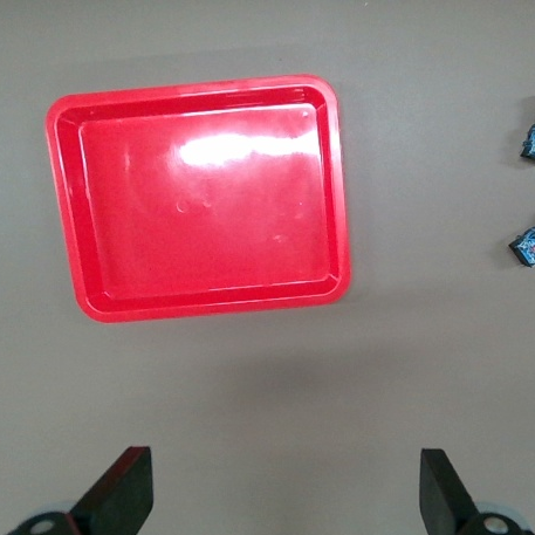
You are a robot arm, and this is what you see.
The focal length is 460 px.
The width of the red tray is 32.9 cm.
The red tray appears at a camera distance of 54.9 cm.
